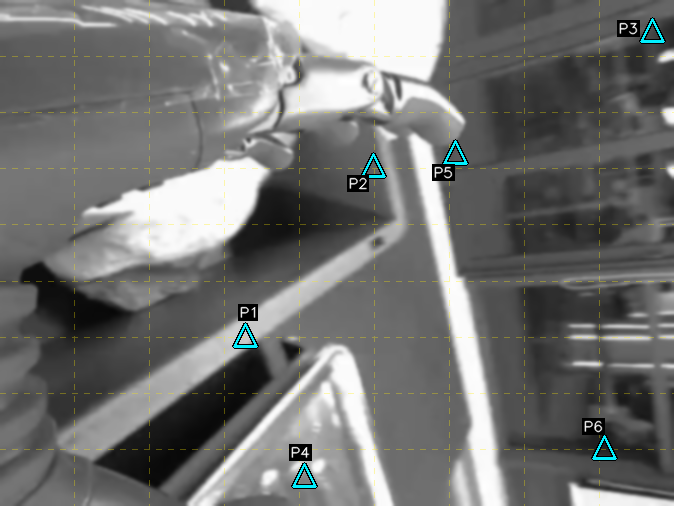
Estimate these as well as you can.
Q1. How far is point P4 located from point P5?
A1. 101.7in or so.

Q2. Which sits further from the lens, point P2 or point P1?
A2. It would be point P2.

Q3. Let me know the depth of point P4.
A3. Looks like 11.4in.

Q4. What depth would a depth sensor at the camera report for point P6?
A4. Close to 104.0in.

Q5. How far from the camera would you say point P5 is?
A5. Roughly 104.6in from the viewpoint.

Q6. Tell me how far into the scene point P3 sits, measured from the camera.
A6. It's roughly 80.6in from the lens.

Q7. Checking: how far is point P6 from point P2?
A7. That's roughly 119.7in.

